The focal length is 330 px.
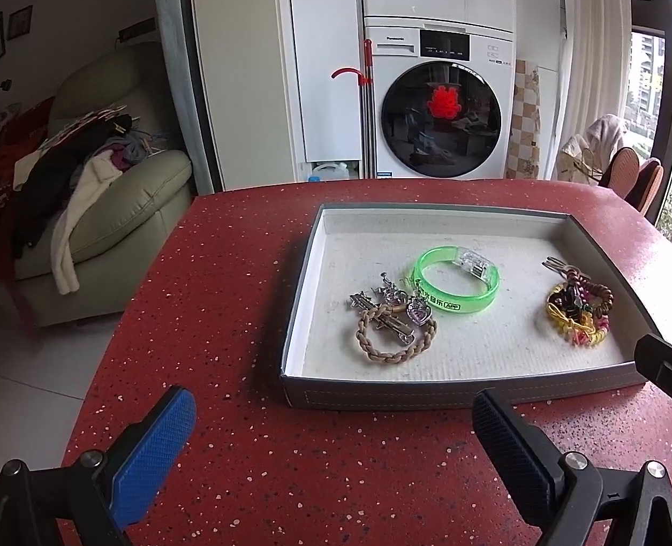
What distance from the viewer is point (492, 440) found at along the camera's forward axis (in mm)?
86

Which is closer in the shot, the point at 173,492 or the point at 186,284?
the point at 173,492

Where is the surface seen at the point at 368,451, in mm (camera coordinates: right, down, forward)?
(19, 101, 167)

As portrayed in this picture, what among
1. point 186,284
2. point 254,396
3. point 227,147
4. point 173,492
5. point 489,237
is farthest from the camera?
point 227,147

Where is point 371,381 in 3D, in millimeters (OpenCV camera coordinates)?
(19, 57, 165)

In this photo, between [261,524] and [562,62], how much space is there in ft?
5.94

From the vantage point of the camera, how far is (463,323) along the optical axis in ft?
0.77

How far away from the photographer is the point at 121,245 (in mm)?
787

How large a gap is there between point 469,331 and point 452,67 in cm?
118.2

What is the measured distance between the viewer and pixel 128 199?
73.2 cm

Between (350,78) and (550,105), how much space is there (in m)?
0.96

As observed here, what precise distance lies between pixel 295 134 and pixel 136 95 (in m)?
0.77

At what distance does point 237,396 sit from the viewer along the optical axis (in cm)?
20.2

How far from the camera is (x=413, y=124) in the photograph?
3.830 feet

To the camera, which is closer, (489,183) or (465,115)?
(489,183)

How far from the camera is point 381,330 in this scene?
9.27 inches

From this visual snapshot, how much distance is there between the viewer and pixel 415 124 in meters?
1.17

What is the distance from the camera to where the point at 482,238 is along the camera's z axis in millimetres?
330

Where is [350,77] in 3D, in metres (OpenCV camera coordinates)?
(0.059, -0.749, 1.107)

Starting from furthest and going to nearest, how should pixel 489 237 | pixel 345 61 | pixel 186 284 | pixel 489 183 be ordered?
pixel 345 61
pixel 489 183
pixel 489 237
pixel 186 284

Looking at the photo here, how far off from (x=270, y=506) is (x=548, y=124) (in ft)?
5.67

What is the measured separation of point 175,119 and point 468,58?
1.15m

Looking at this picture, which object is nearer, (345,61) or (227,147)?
(227,147)
